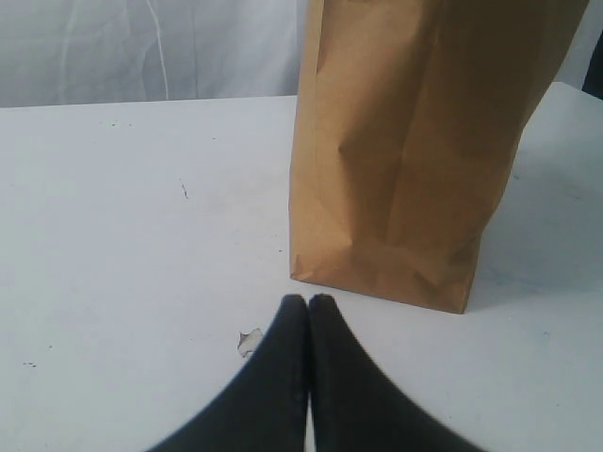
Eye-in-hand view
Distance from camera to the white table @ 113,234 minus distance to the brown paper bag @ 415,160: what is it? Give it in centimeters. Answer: 12.3
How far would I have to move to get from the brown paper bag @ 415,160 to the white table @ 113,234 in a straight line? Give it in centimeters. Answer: 27.3
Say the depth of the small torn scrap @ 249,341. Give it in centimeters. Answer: 31.9
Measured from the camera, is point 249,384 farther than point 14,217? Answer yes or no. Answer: No.
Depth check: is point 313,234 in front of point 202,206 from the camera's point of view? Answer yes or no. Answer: Yes.
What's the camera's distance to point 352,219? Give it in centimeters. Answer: 31.9
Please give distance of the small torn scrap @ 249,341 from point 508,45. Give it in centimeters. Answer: 24.1
